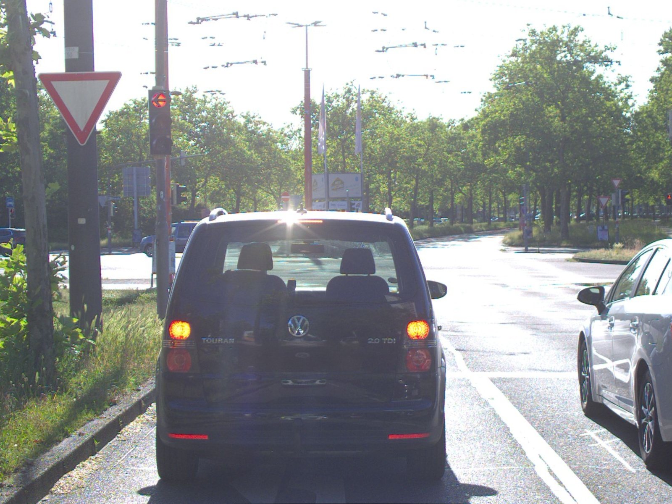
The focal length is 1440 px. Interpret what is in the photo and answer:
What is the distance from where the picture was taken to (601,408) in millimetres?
11517

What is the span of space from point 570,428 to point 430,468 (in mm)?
2990

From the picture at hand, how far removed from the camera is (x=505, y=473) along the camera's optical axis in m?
9.06

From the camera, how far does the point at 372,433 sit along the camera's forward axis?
793cm

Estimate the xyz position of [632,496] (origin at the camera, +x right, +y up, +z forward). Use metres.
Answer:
(1.69, -1.38, 8.18)

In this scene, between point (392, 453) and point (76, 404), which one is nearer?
point (392, 453)

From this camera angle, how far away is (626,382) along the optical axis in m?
10.3

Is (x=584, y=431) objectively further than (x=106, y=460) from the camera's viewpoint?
Yes

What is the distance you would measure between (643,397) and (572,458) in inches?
26.7

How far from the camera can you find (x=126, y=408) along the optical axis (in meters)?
11.3

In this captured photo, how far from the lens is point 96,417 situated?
10551mm

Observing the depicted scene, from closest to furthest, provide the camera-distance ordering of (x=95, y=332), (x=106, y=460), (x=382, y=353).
1. (x=382, y=353)
2. (x=106, y=460)
3. (x=95, y=332)

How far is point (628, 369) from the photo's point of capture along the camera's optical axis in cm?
1016

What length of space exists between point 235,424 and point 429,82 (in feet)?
103

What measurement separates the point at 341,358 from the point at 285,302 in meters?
1.73

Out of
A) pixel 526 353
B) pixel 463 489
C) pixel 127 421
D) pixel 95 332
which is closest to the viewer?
pixel 463 489

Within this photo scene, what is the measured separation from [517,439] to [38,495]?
12.9ft

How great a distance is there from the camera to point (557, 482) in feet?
28.8

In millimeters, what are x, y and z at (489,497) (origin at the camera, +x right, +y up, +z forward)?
(883, -1401, 8271)

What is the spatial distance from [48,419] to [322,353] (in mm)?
2767

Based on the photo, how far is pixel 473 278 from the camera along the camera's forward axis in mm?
42086

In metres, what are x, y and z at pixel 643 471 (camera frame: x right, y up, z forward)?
(1.97, -1.39, 9.19)

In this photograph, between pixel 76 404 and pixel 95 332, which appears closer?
pixel 76 404
